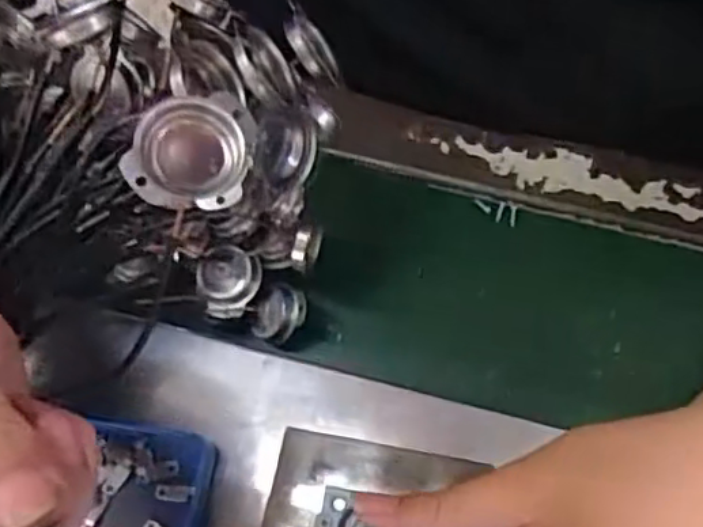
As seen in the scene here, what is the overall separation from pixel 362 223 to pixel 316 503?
0.138 meters

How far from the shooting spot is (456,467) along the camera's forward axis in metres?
0.272

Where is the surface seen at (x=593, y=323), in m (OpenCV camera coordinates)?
(0.108, 0.027, 0.334)

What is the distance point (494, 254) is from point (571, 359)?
0.060m

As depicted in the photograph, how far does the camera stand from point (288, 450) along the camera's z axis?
28.5 centimetres

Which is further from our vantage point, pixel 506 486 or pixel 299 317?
pixel 299 317

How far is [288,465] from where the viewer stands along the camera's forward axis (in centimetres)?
28.3

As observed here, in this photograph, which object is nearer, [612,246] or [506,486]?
[506,486]

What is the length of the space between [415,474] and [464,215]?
136 millimetres

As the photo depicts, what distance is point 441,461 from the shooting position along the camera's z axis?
27.3 cm

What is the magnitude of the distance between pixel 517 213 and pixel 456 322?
60mm

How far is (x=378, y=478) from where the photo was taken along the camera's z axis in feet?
0.903

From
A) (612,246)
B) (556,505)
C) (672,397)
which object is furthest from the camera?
(612,246)

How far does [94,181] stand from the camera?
31.8 cm

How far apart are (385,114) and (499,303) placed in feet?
0.347

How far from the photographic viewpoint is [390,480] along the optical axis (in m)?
0.274

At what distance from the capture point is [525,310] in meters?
0.341

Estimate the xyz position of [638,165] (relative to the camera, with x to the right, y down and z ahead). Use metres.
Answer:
(0.134, -0.046, 0.357)

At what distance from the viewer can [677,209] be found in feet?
1.137

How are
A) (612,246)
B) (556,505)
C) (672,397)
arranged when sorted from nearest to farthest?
1. (556,505)
2. (672,397)
3. (612,246)

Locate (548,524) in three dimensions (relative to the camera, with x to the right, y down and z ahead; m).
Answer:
(0.059, 0.078, 0.219)

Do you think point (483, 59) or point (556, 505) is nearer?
point (556, 505)
